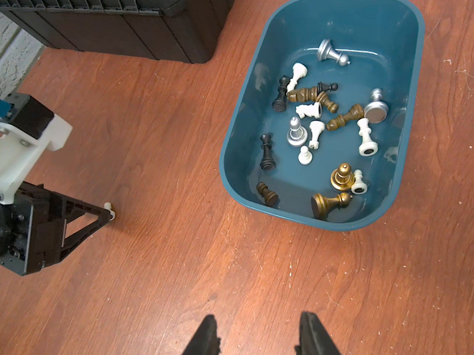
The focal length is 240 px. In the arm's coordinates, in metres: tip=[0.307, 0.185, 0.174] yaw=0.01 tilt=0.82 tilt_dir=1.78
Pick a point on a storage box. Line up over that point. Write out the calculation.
Storage box: pixel (372, 25)
Going straight down, the gripper lands at: (298, 301)
Error right in the image ~ 0.100 m
Error up in the image ~ 0.284 m
Image right, in the arm's axes = (cos(yaw), sin(yaw)) = (cos(0.01), sin(0.01)) = (1.000, 0.010)
Image up, in the arm's axes = (-sin(yaw), cos(yaw)) = (-0.010, 1.000)
Move = error right * image right + error up * image up = 0.100 * (1.000, 0.010) + 0.284 * (-0.010, 1.000) = (0.097, 0.285) m
New position = tip + move = (0.307, 0.185) + (0.097, 0.285) = (0.404, 0.470) m
Distance to move = sqrt(0.097**2 + 0.285**2) = 0.301 m
Lined up already (within 0.02 m)? 0.301 >= 0.02, so no
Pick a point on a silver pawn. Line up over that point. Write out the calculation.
Silver pawn: pixel (298, 131)
Going straight down, the gripper lands at: (298, 301)
Error right in the image ~ 0.008 m
Error up in the image ~ 0.173 m
Image right, in the arm's axes = (cos(yaw), sin(yaw)) = (cos(0.01), sin(0.01)) = (1.000, 0.010)
Image up, in the arm's axes = (-sin(yaw), cos(yaw)) = (-0.010, 1.000)
Move = error right * image right + error up * image up = 0.008 * (1.000, 0.010) + 0.173 * (-0.010, 1.000) = (0.006, 0.173) m
New position = tip + move = (0.307, 0.185) + (0.006, 0.173) = (0.313, 0.358) m
Distance to move = sqrt(0.006**2 + 0.173**2) = 0.173 m
Lined up already (within 0.02 m)? 0.173 >= 0.02, so no
